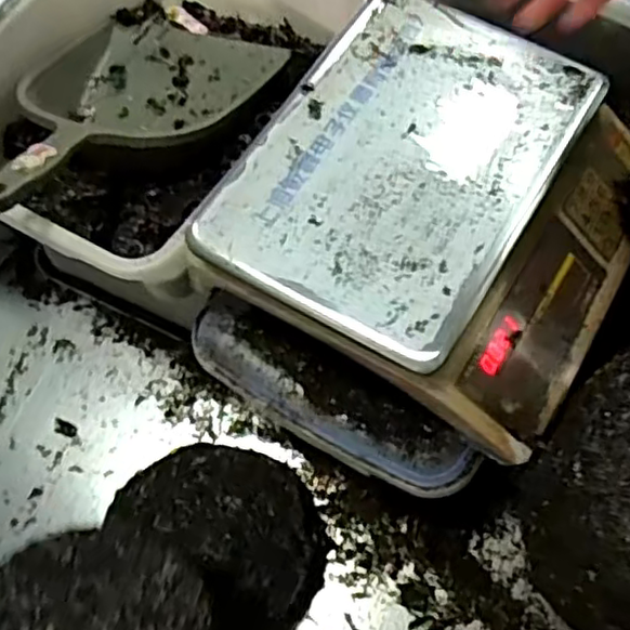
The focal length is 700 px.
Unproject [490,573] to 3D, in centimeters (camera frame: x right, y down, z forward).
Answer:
(18.8, 27.3, 69.9)

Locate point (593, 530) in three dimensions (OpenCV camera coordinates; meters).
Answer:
(0.169, 0.130, 0.392)

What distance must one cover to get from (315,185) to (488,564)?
0.43m

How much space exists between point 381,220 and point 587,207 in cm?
19.4

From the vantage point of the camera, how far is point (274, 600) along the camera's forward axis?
2.257ft

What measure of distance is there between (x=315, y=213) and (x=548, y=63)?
0.829ft

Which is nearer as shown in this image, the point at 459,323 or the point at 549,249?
the point at 459,323

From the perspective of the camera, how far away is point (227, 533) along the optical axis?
0.72 meters

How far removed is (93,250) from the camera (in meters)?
0.65

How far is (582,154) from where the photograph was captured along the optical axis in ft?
1.99

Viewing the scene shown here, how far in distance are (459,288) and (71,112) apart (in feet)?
1.65

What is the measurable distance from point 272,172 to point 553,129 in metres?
0.24

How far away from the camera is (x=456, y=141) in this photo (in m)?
0.59

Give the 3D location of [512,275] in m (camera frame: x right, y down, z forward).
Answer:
(0.165, -0.031, 0.560)

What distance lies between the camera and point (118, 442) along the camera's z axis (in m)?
0.83

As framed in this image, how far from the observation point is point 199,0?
0.91 metres

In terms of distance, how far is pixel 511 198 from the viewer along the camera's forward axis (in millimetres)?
561

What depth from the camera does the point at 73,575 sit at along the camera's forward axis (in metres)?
0.59

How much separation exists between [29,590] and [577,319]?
0.51m
